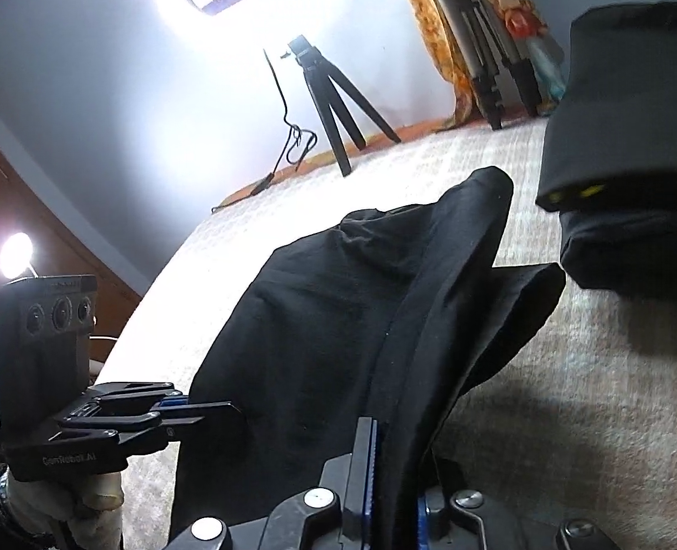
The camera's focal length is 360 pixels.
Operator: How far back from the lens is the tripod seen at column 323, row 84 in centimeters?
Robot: 42.7 centimetres
